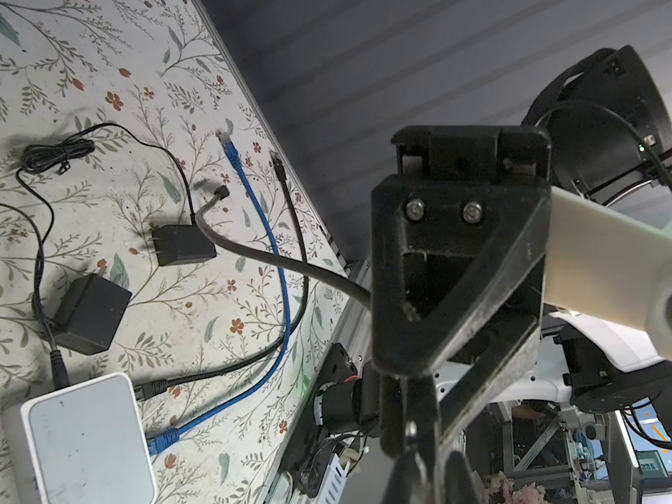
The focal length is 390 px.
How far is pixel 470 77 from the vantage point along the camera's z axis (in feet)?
1.911

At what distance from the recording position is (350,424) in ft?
1.744

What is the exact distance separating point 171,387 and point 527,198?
1.274ft

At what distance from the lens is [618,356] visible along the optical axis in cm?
34.5

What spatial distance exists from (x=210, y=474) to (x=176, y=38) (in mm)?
475

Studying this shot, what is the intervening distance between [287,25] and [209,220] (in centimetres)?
33.3

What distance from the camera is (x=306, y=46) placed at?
653 millimetres

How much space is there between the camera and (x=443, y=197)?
14.2cm

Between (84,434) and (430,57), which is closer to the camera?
(84,434)

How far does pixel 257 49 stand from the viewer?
0.684 meters

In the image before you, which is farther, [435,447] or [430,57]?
[430,57]

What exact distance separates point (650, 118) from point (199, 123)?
0.502m

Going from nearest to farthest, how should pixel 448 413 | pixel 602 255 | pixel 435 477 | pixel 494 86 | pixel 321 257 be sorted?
pixel 435 477 < pixel 448 413 < pixel 602 255 < pixel 494 86 < pixel 321 257

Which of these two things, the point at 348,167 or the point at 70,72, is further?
the point at 348,167

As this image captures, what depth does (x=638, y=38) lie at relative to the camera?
0.476 m

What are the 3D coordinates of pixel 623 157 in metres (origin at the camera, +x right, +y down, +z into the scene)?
(0.146, -0.045, 0.174)

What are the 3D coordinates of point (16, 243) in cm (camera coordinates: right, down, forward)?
(-22.8, -0.6, 35.8)

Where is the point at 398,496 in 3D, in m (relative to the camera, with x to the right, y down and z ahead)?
(0.013, 0.045, 0.077)

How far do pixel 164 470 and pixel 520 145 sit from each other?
39.6 cm

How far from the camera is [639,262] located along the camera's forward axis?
127 mm

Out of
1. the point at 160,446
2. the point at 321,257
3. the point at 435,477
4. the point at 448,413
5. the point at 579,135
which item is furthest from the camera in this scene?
the point at 321,257

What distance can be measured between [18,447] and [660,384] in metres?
0.533

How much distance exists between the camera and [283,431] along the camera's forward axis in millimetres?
516
